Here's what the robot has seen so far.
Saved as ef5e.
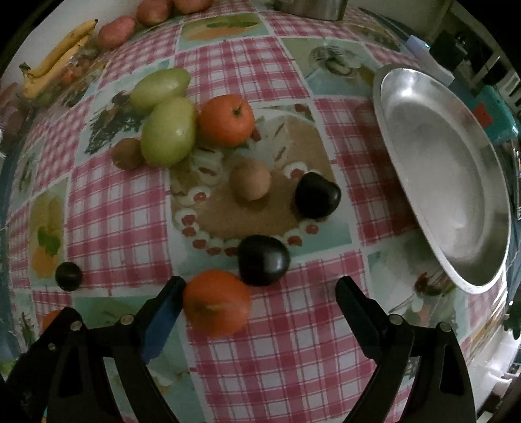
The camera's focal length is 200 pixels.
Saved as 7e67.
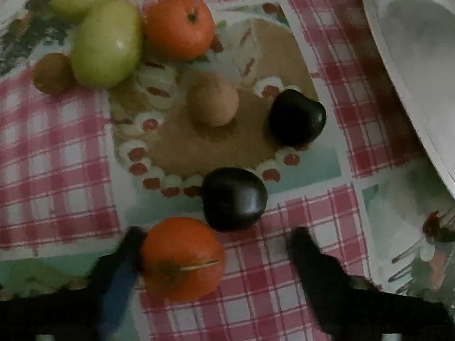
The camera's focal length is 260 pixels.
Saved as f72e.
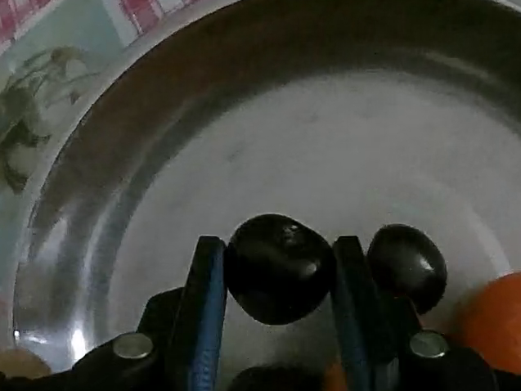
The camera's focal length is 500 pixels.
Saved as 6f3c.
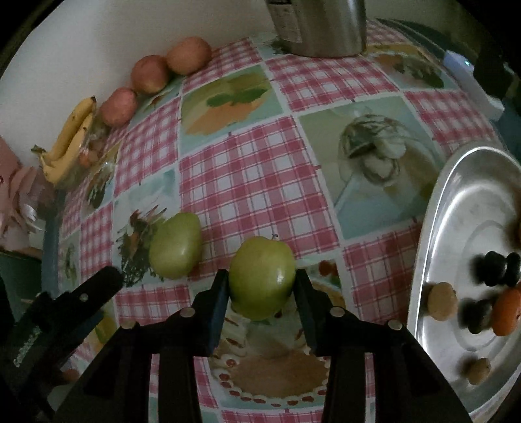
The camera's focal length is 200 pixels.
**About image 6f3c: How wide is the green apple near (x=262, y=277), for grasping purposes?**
about 1.4 in

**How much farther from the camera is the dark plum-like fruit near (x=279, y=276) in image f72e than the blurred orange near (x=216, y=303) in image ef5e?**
1.1 in

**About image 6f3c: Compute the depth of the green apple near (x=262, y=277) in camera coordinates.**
about 3.9 in

